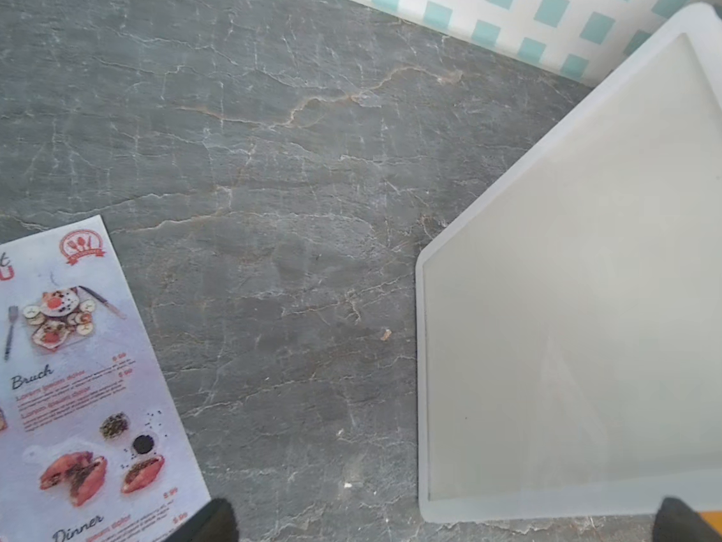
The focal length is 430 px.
> What depth does the camera see the spot at 172,475 at in cm? Round it. Number only.
24
> Looking at this photo, is the spot at 338,176 or the spot at 404,322 farther from where the picture was taken?
spot at 338,176
> I want the depth gap: how far behind the spot at 568,525 is the spot at 422,75 in cm? Round it. Number only.
17
> Could you estimate how far the spot at 459,157 is from the camera in cm? Round it. Number only.
38
